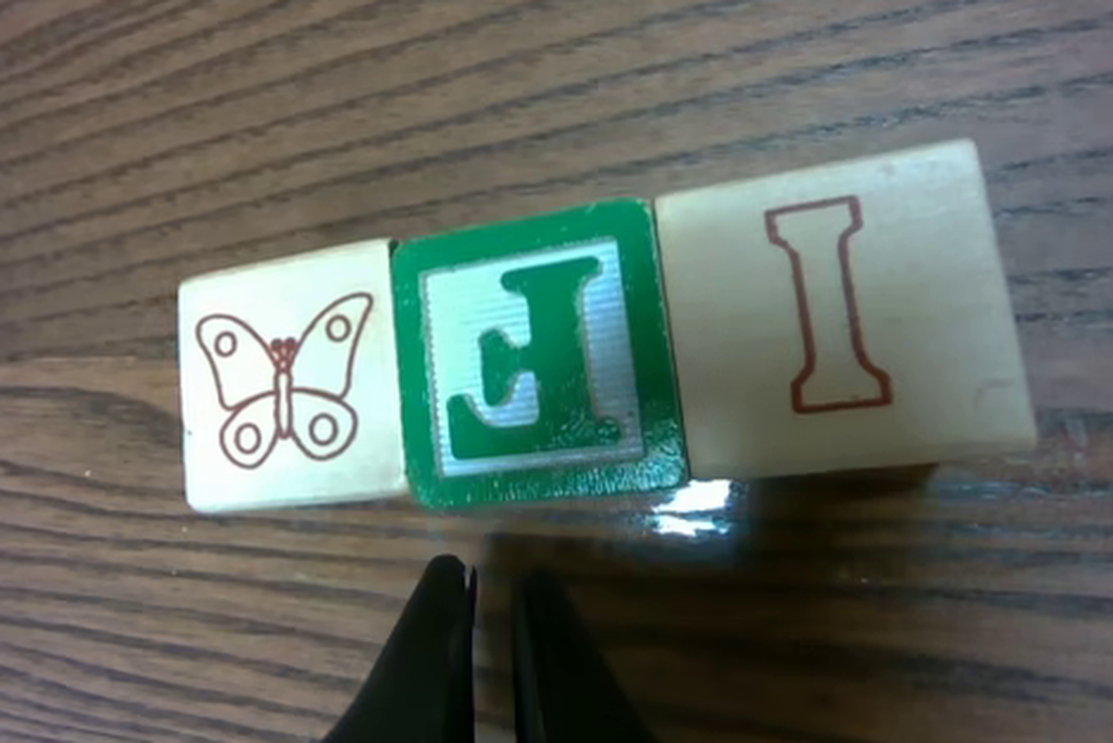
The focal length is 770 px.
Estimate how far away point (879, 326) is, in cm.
7.1
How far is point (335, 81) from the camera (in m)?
0.130
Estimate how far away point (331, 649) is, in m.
0.117
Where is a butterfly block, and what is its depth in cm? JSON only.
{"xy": [288, 321], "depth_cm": 9.1}
